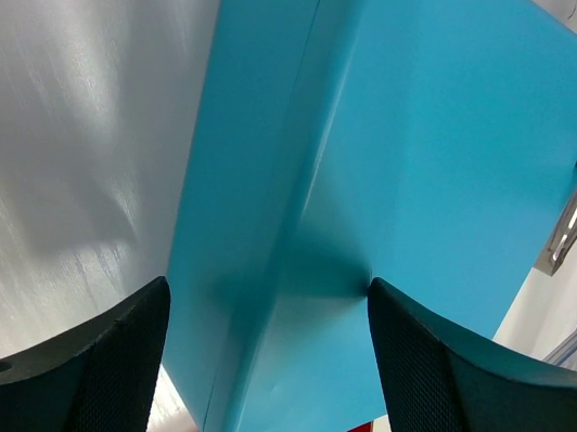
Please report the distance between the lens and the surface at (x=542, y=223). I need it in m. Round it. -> 0.22
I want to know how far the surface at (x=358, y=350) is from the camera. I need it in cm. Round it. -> 16
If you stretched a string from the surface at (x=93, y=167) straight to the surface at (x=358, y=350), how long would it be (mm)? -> 116
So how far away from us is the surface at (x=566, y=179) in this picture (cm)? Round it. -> 21
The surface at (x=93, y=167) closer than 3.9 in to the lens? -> No.
